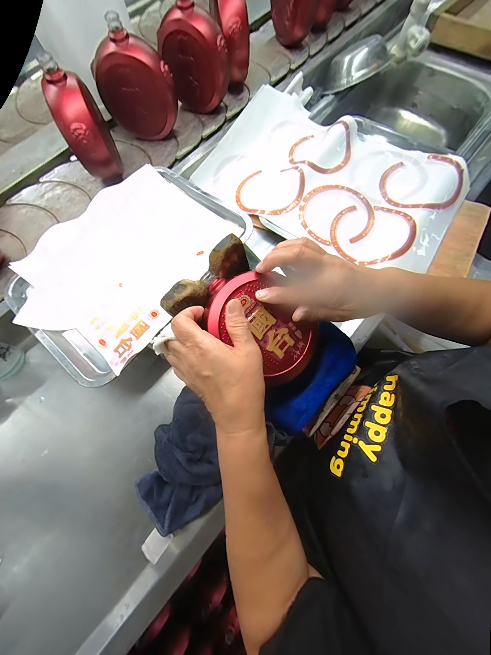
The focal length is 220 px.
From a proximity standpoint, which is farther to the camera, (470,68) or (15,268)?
(470,68)

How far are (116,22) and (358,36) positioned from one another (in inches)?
24.16

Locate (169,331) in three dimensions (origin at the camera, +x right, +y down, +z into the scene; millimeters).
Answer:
(-79, 4, 226)

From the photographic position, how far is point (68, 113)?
1.115ft

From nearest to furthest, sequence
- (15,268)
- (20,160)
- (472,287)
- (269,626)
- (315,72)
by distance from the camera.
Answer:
(269,626) → (472,287) → (15,268) → (20,160) → (315,72)

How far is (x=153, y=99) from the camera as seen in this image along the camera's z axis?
0.413m

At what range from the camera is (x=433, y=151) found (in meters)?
0.444

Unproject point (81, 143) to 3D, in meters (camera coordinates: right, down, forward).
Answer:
(-0.268, -0.300, 0.358)

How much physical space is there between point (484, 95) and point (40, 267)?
3.436ft

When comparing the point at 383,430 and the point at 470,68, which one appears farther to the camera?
the point at 470,68

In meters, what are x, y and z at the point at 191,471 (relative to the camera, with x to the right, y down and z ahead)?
(-0.065, 0.176, 0.267)

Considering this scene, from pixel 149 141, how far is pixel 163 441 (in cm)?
60.2

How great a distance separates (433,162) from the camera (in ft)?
1.409

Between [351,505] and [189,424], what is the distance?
200 millimetres

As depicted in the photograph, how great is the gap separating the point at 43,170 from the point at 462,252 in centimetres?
82.9

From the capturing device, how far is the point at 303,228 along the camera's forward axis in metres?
0.420

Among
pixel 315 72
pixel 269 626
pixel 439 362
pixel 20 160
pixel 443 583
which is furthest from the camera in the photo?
pixel 315 72

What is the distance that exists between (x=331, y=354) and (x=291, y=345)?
0.076 metres

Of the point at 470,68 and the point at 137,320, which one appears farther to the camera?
the point at 470,68

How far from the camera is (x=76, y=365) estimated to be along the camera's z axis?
0.976ft

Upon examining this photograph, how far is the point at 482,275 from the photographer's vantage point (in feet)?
2.690

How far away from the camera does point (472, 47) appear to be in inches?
22.49

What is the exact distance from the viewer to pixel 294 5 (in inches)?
19.65
